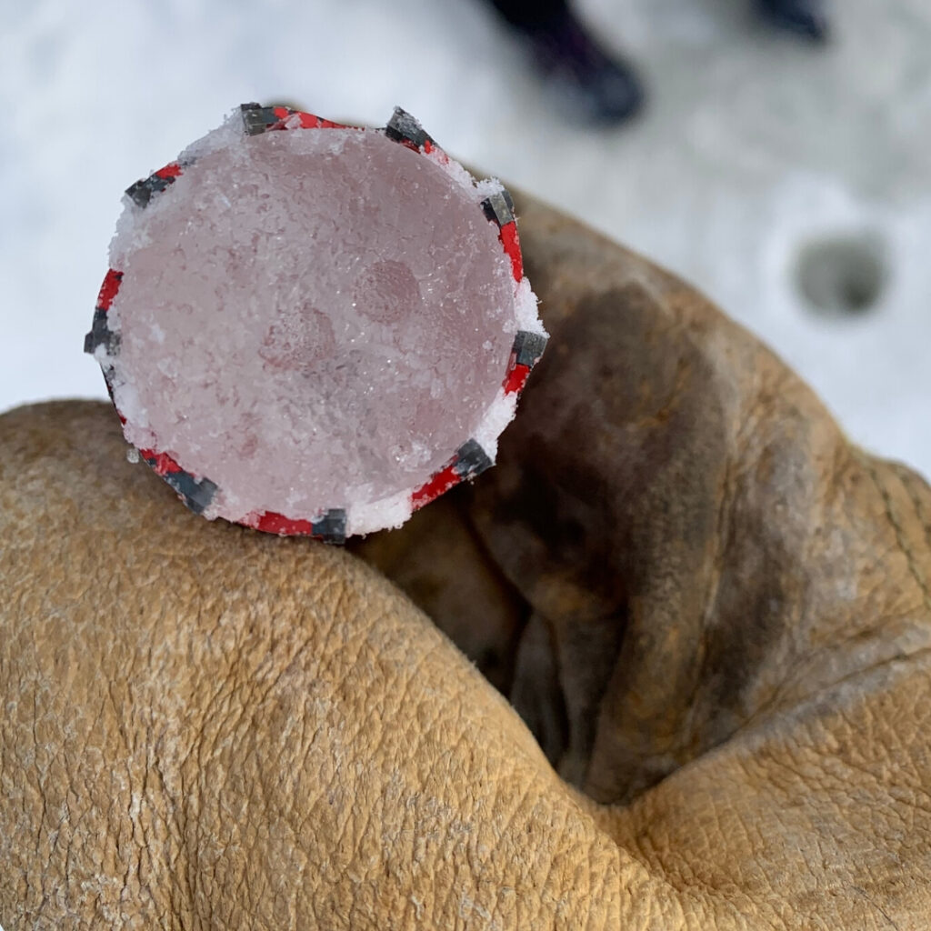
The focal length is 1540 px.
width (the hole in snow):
7 centimetres
